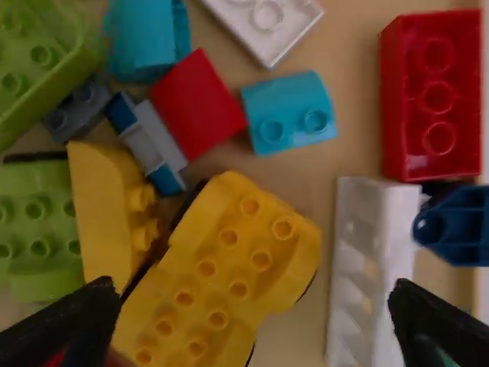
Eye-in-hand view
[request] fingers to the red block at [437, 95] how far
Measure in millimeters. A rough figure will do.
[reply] 105
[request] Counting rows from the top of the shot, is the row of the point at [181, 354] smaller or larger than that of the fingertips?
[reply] larger
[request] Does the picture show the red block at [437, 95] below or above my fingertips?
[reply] above
